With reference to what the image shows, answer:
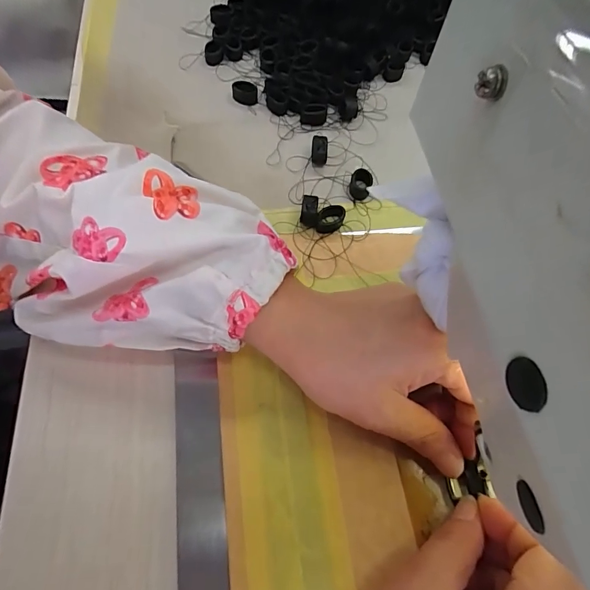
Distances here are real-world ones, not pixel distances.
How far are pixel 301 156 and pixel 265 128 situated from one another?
3.7cm

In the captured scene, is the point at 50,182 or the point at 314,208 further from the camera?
the point at 314,208

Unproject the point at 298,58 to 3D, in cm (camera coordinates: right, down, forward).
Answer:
(0.3, -19.5, 33.3)

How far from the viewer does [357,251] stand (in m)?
0.26

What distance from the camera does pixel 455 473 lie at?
0.19 m

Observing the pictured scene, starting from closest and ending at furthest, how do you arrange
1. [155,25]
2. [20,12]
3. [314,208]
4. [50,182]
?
1. [50,182]
2. [314,208]
3. [155,25]
4. [20,12]

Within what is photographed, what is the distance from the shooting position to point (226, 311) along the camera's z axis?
0.18 m

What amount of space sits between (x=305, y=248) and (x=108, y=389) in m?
0.14

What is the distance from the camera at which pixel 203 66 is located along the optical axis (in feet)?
1.07

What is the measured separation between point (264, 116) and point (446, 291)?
0.711 ft

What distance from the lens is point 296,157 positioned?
0.29 m

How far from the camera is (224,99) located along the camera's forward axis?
1.030 ft

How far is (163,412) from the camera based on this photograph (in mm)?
207

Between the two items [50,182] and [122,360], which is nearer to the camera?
[50,182]

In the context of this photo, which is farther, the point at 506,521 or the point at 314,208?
the point at 314,208

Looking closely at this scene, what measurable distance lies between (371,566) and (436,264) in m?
0.14

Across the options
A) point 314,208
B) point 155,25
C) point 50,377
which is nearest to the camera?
point 50,377

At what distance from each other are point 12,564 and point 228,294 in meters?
0.15

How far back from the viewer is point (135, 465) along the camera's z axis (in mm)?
191

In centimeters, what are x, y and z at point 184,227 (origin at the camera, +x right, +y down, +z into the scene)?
(-4.9, -3.0, 18.0)

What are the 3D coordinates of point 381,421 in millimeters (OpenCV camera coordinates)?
(39, 57, 181)

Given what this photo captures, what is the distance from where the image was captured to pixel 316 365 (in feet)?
0.57

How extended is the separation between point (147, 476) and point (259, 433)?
0.179ft
